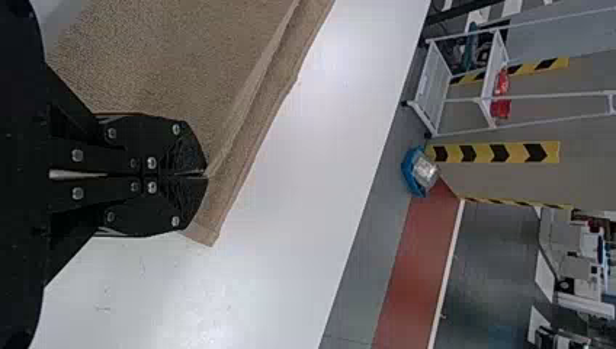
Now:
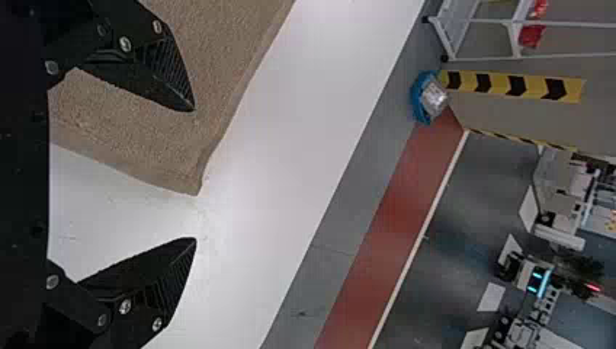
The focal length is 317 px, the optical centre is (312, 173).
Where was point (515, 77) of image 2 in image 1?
[496, 145]
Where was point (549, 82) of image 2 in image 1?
[528, 146]
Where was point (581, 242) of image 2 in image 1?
[610, 308]
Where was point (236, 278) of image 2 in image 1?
out of view
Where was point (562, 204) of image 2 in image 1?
[578, 267]
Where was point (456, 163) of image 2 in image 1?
[459, 233]
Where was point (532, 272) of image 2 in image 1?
[569, 348]
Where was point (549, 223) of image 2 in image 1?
[570, 290]
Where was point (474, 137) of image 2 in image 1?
[470, 206]
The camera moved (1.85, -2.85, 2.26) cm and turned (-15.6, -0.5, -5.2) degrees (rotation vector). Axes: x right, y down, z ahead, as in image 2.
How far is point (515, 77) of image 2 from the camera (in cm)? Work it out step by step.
In image 1: (496, 145)
Lens distortion: small
With the camera's turn undone = (496, 145) rotated by (15.6, 0.5, 5.2) degrees = (516, 72)
Parallax in y = 72 - 77 = -5 px, too small to triangulate
Depth ≈ 183.9 cm
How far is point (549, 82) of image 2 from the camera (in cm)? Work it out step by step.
In image 1: (528, 146)
Lens distortion: small
With the camera's turn undone = (528, 146) rotated by (15.6, 0.5, 5.2) degrees = (550, 76)
Parallax in y = 76 - 82 = -6 px, too small to triangulate
Depth ≈ 172.3 cm
